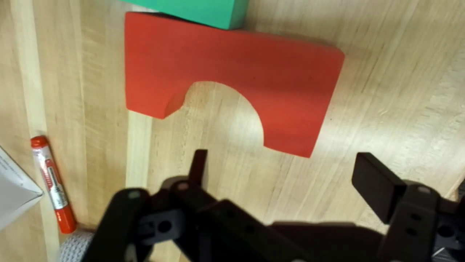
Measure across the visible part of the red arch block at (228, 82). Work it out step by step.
Actual size ~ 14.8 cm
Edges: (126, 61), (328, 104)
Apparent size = sqrt((328 - 126)**2 + (104 - 61)**2) = 207 px
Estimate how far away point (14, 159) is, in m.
0.342
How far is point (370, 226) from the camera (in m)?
0.237
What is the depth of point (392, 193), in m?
0.124
